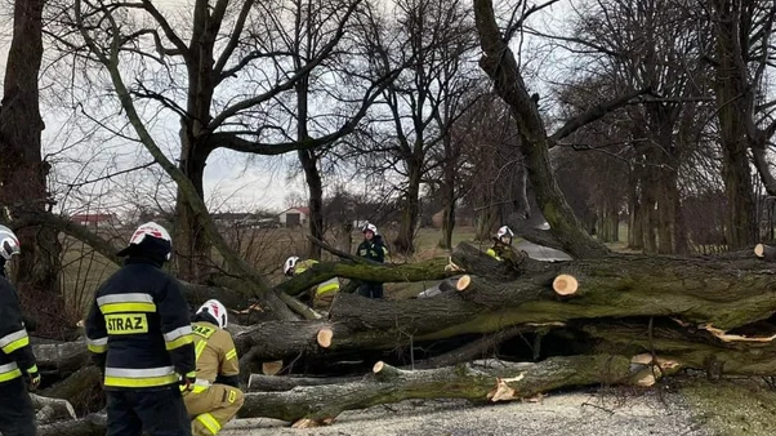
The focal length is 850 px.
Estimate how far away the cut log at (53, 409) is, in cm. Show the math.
Opposite edges: (34, 409), (74, 409)
Physical size ~ 32.8 cm
Apparent size = 74 - 34 = 40 px
Distance from the camera = focal length * physical size / apparent size = 850 * 32.8 / 40 = 697.0 cm
